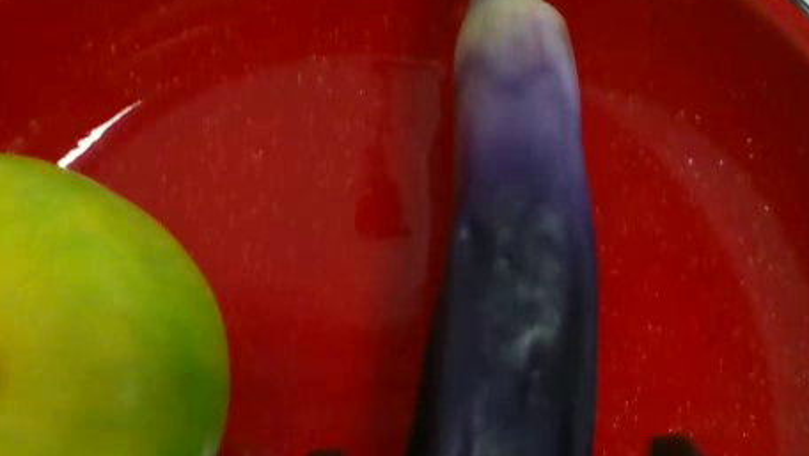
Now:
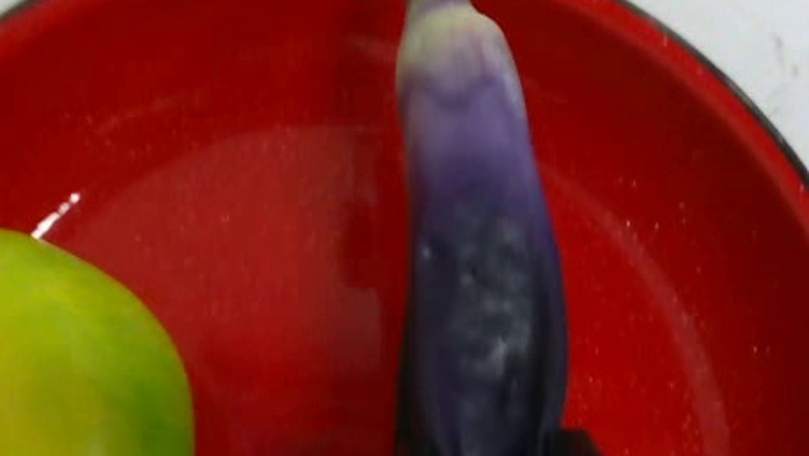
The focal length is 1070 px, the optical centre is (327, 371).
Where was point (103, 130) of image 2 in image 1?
[128, 60]
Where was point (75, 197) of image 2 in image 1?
[100, 129]
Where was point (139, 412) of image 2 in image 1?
[173, 353]
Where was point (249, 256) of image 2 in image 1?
[283, 196]
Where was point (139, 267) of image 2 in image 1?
[166, 207]
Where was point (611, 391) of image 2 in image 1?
[671, 340]
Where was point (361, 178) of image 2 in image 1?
[403, 113]
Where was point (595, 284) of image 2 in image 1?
[655, 226]
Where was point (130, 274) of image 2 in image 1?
[156, 215]
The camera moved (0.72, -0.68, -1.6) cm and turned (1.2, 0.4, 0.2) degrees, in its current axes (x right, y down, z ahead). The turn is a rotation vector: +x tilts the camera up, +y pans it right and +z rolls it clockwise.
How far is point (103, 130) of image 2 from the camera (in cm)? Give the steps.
Same point in image 1: (128, 60)
Lens distortion: small
With the camera's turn undone = (128, 60) rotated by (-1.2, -0.4, -0.2) degrees = (120, 84)
Parallax in y = 84 - 130 = -46 px
Pixels from centre = 84 - 371 = -287 px
Depth = (focal length * move down - pixels from centre * move ahead) / parallax = (1070 * (-0.68) - (-287) * (-1.6)) / (-46) = (-727.6 - 459.2) / (-46) = -1186.8 / (-46) = 25.8 cm
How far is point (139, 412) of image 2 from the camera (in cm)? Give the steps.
Same point in image 1: (173, 353)
Lens distortion: small
With the camera's turn undone = (173, 353) rotated by (-1.2, -0.4, -0.2) degrees = (165, 376)
Parallax in y = 376 - 412 = -36 px
Pixels from centre = 376 - 371 = 5 px
Depth = (focal length * move down - pixels from centre * move ahead) / parallax = (1070 * (-0.68) - 5 * (-1.6)) / (-36) = (-727.6 - (-8)) / (-36) = -719.6 / (-36) = 20.0 cm
